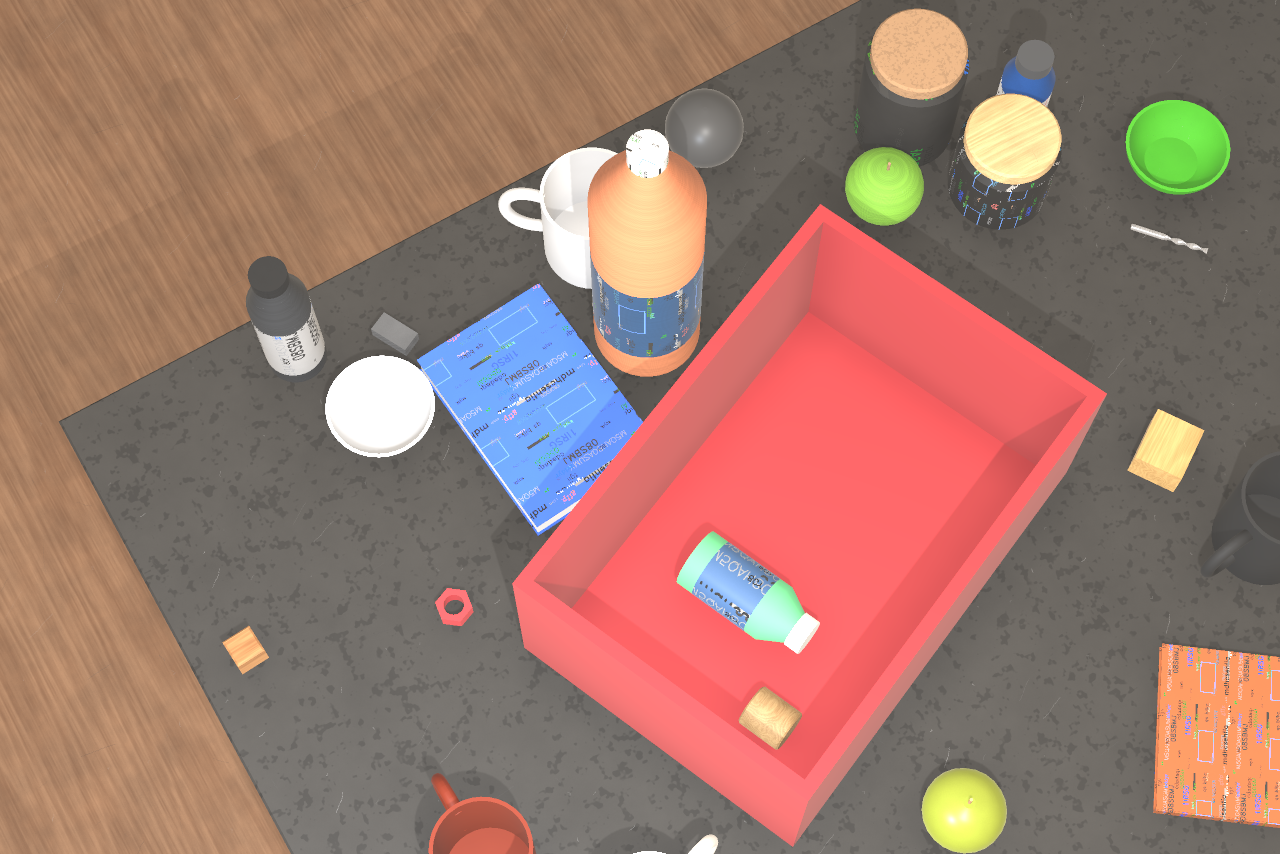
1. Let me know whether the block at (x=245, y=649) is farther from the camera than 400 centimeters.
no
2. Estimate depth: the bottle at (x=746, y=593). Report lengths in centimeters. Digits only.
171
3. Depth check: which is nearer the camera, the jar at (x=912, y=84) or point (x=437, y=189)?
jar at (x=912, y=84)
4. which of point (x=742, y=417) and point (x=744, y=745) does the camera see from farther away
point (x=742, y=417)
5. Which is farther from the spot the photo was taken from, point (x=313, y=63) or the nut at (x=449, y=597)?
point (x=313, y=63)
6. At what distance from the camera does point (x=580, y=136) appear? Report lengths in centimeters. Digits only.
277
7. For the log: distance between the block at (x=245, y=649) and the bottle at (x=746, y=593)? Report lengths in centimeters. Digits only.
39
